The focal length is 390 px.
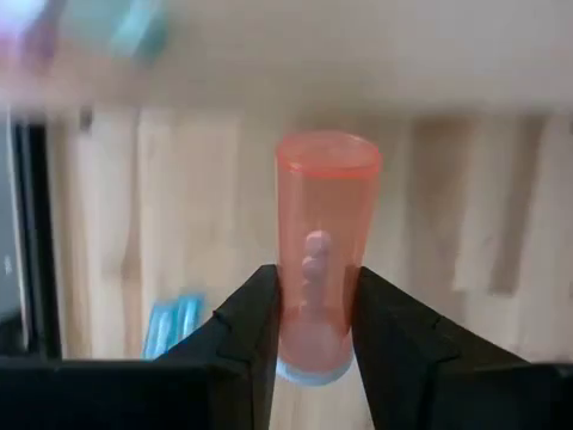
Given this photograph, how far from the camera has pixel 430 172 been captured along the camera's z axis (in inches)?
10.97

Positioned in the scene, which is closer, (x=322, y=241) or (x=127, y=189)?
(x=322, y=241)

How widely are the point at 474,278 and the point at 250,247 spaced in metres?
0.17

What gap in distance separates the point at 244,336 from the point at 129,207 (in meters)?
0.31

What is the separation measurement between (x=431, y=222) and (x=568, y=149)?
0.10 meters

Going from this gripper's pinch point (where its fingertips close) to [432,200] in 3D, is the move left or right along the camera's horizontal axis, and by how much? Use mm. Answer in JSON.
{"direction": "right", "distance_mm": 97}

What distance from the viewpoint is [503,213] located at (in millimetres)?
272

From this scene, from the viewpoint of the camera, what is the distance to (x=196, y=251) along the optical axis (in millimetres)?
334

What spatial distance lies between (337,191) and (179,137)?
26.1cm

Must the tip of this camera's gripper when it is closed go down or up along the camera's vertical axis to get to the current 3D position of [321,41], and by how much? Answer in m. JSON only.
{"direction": "up", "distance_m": 0.096}

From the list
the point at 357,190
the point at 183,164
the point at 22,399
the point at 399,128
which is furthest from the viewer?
the point at 183,164

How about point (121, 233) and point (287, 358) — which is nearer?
point (287, 358)

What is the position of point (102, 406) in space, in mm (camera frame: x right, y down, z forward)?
(-17, 17, 35)

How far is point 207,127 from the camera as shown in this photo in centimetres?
31.2

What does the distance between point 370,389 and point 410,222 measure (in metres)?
0.22

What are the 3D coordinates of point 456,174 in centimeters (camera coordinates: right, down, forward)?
(12.1, -2.8, 27.4)

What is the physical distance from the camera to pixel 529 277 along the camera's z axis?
276 millimetres

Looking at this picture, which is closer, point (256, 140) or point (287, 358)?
point (287, 358)

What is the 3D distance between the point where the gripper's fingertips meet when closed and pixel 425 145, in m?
0.20

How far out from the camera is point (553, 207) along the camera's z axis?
0.26 m

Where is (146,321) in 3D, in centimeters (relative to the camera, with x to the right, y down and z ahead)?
(-13.0, 9.9, 35.6)

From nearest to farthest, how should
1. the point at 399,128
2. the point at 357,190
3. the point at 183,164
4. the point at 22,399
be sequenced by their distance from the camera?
the point at 22,399 < the point at 357,190 < the point at 399,128 < the point at 183,164

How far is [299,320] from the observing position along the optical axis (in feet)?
0.32

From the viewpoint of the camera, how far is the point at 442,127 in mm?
270

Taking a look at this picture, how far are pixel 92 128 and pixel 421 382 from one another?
1.147 feet

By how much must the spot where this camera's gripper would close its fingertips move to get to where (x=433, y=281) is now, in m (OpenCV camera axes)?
(0.102, 0.030, 0.183)

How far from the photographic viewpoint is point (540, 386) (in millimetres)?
39
